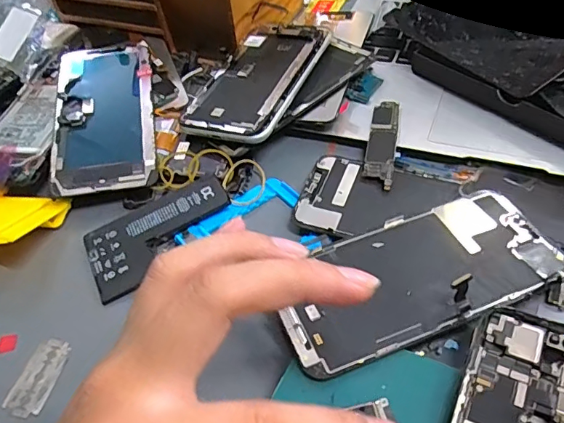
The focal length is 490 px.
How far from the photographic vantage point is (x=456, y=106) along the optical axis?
0.364m

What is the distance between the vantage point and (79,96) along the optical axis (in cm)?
38.2

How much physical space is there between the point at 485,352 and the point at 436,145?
16.6 centimetres

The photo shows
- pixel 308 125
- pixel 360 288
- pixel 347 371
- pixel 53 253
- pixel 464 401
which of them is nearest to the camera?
pixel 360 288

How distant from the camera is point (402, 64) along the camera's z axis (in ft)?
1.346

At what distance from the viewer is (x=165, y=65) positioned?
1.399 feet

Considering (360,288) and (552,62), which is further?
(552,62)

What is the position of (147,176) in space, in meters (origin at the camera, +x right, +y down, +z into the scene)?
(-0.095, -0.025, 0.344)

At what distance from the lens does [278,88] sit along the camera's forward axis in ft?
1.214

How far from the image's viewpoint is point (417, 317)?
0.245 m

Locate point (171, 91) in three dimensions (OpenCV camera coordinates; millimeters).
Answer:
(-90, -99, 402)

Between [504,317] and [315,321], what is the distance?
89 millimetres

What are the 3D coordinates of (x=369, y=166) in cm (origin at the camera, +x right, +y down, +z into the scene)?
(5.9, -3.0, 33.2)

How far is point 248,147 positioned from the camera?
348 millimetres

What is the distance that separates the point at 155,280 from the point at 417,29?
1.047 feet

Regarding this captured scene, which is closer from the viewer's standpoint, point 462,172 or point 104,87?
point 462,172

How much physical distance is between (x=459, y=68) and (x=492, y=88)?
3.2cm

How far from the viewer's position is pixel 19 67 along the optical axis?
43.5 centimetres

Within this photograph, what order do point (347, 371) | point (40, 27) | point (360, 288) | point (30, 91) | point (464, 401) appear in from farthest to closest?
point (40, 27) → point (30, 91) → point (347, 371) → point (464, 401) → point (360, 288)

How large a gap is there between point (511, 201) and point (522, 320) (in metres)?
0.094

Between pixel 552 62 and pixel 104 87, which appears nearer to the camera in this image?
pixel 552 62

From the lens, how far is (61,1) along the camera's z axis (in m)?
0.496

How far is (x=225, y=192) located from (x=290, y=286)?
0.169 m
